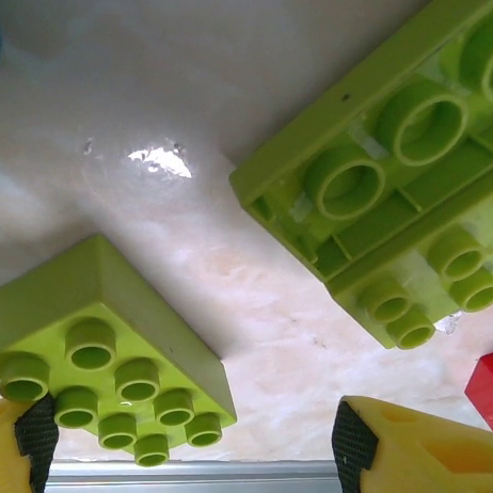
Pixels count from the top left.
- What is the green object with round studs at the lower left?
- It is a toy building brick.
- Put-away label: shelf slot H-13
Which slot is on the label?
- Shelf slot H-13
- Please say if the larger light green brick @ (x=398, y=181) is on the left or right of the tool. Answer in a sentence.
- To bring the tool in line with the larger light green brick @ (x=398, y=181), nudge it right.
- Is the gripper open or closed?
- Open
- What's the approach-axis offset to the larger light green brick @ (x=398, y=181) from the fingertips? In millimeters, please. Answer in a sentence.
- Looking down the gripper's axis, the fingertips are behind the larger light green brick @ (x=398, y=181) by 12 mm.
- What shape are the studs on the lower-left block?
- They are short, hollow cylinders.
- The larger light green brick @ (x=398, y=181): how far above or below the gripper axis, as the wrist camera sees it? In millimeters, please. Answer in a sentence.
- The up/down move of the end effector in its own frame that lines it up with the larger light green brick @ (x=398, y=181) is 49 mm up.
